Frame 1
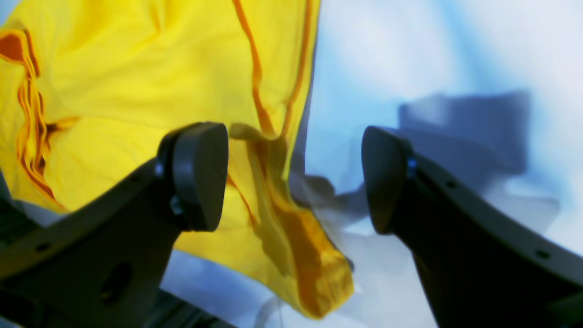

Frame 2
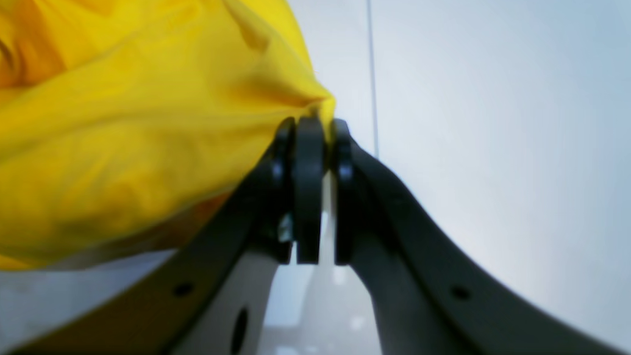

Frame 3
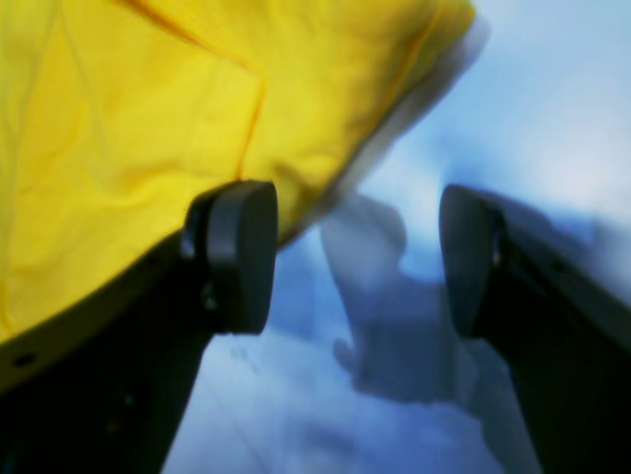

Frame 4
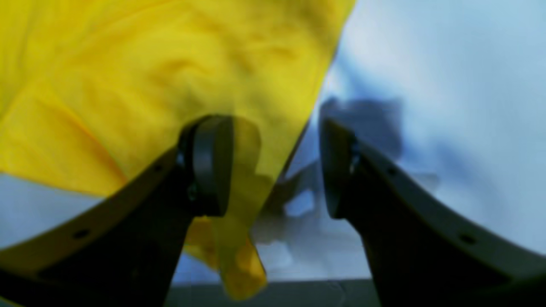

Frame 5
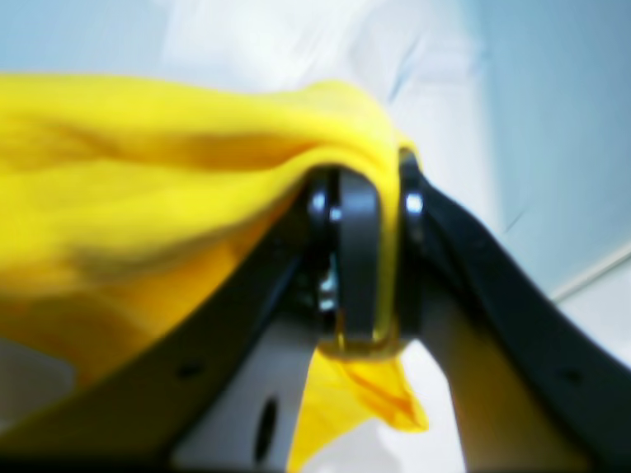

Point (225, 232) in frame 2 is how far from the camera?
The z-distance from the camera to point (225, 232) in frame 2 is 2.9 inches.
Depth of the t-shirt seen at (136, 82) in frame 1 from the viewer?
The camera sees the t-shirt seen at (136, 82) in frame 1 at a depth of 5.5 inches.
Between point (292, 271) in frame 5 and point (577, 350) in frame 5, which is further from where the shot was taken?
From the camera's viewpoint, the farther of point (577, 350) in frame 5 and point (292, 271) in frame 5 is point (292, 271) in frame 5.
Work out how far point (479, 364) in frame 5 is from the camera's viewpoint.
Point (479, 364) in frame 5 lies at roughly 2.7 inches from the camera.
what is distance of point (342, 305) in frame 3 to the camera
From the lens, point (342, 305) in frame 3 is about 5.9 inches away.
